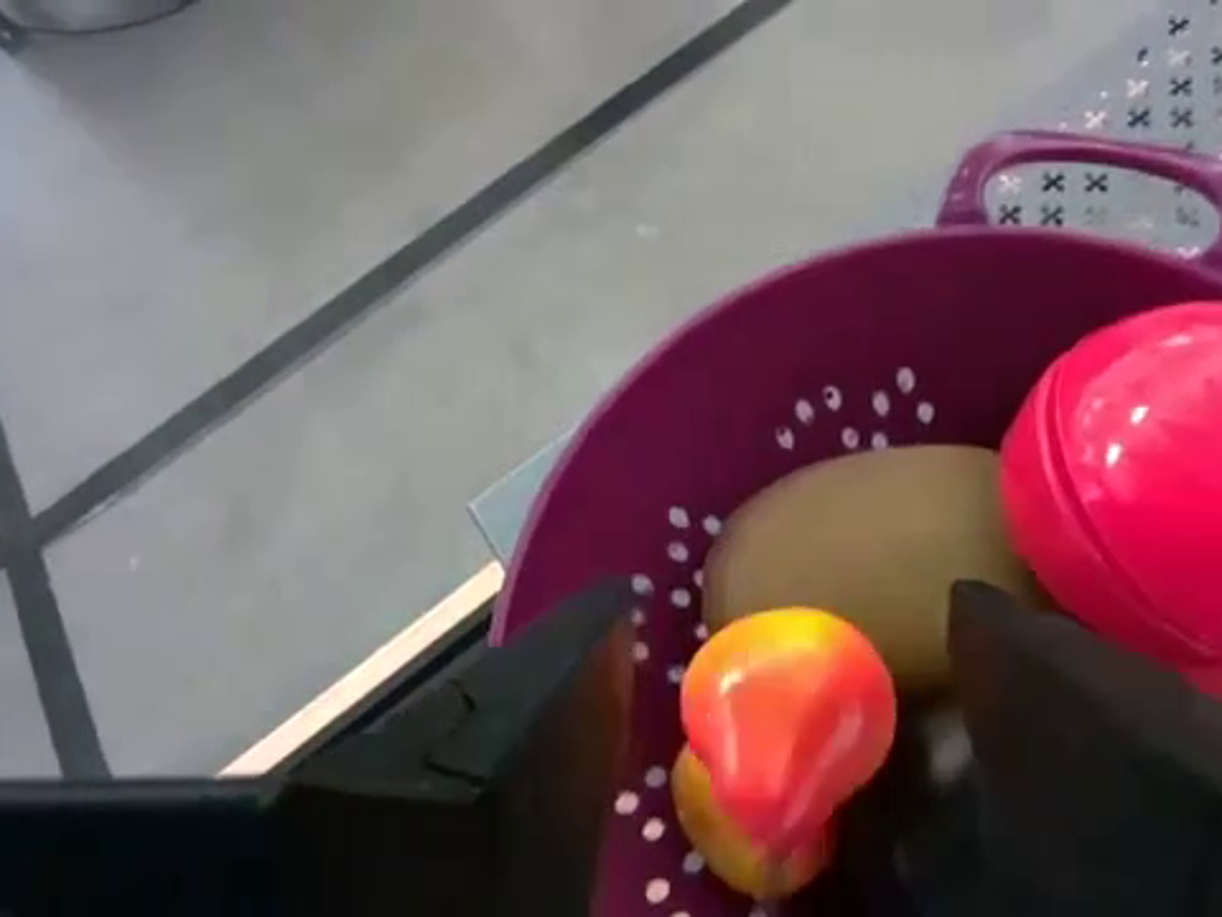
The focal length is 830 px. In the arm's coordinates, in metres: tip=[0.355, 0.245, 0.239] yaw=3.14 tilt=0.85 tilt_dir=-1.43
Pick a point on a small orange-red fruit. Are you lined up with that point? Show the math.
Small orange-red fruit: at (785, 722)
Going straight down, the gripper lands at: (800, 634)
Error right in the picture ≈ -0.003 m
Error up in the picture ≈ -0.013 m
Picture right, in the arm's axes = (cos(yaw), sin(yaw)) = (cos(3.14), sin(3.14)) = (-1.000, 0.002)
Picture up, in the arm's axes = (-sin(yaw), cos(yaw)) = (-0.002, -1.000)
Move = error right × picture right + error up × picture up = -0.003 × (-1.000, 0.002) + (-0.013) × (-0.002, -1.000) = (0.003, 0.013) m
Target = tip + move = (0.355, 0.245) + (0.003, 0.013) = (0.358, 0.258) m
Length of the move = √(0.003² + 0.013²) = 0.013 m
Lined up (within 0.02 m)? 0.013 < 0.02, so yes
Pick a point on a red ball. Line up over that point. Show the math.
Red ball: at (1207, 485)
Going straight down, the gripper lands at: (800, 634)
Error right in the picture ≈ 0.055 m
Error up in the picture ≈ 0.013 m
Picture right, in the arm's axes = (cos(yaw), sin(yaw)) = (cos(3.14), sin(3.14)) = (-1.000, 0.002)
Picture up, in the arm's axes = (-sin(yaw), cos(yaw)) = (-0.002, -1.000)
Move = error right × picture right + error up × picture up = 0.055 × (-1.000, 0.002) + 0.013 × (-0.002, -1.000) = (-0.055, -0.013) m
Target = tip + move = (0.355, 0.245) + (-0.055, -0.013) = (0.300, 0.232) m
Length of the move = √((-0.055)² + (-0.013)²) = 0.057 m
Lined up before moving (within 0.02 m)? 0.057 ≥ 0.02, so no
